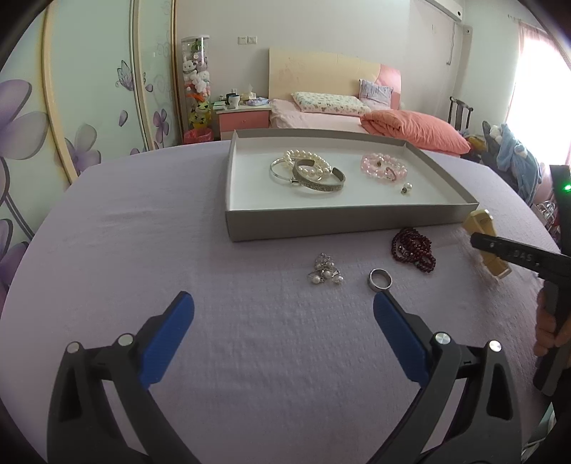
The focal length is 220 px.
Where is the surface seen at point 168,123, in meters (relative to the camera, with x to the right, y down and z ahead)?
(-0.974, -0.921, 1.488)

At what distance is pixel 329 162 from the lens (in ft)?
1.016

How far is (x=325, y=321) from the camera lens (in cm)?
14.3

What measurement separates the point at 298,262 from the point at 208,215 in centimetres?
10.5

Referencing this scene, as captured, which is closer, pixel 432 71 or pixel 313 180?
pixel 313 180

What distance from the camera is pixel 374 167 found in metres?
0.287

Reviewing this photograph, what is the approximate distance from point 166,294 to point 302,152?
262 mm

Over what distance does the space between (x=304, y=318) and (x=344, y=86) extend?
2356 millimetres

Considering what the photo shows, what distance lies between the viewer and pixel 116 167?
30.2 centimetres

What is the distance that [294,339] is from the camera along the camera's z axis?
0.133 m

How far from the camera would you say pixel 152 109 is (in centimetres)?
113.5

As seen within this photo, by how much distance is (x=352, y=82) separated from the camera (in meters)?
1.784

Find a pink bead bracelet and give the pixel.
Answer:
(384, 167)

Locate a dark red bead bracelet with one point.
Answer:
(414, 250)

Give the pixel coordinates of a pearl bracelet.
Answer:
[308, 170]

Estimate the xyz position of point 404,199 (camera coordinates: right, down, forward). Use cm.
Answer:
(15.8, -4.4, 25.7)

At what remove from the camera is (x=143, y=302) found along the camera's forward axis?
0.460 feet

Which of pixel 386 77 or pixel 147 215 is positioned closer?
pixel 147 215

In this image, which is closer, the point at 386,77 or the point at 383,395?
the point at 383,395

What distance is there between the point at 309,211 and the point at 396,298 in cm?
10.2

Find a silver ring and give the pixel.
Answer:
(380, 278)
